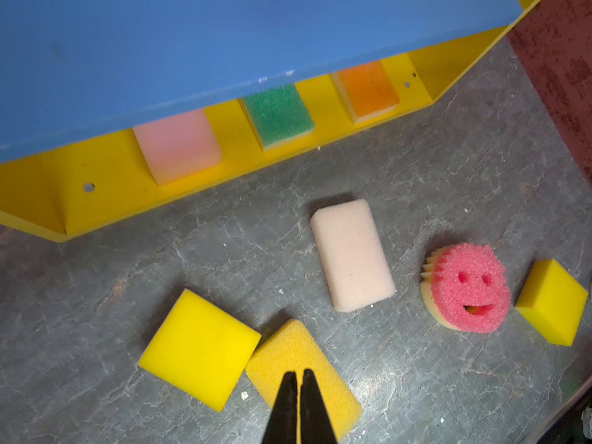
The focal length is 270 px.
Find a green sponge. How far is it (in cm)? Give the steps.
Location: (276, 112)
Endpoints: (252, 126), (303, 102)
Size in pixels = √((303 − 252)² + (126 − 102)²) = 56 px
Actual size ≈ 6.9 cm
Distance = focal length × actual size ÷ size in pixels = 270 × 6.9 ÷ 56 = 33.3 cm
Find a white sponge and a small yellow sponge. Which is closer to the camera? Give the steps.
White sponge: pixel (345, 231), depth ≈ 30.5 cm
Small yellow sponge: pixel (200, 347), depth ≈ 24.3 cm
Comparison: 24.3 < 30.5
Closer to the camera: small yellow sponge
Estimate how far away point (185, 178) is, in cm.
28.8
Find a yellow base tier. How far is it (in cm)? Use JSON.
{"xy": [30, 193], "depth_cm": 22.4}
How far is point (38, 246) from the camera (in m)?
0.255
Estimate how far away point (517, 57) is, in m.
0.488
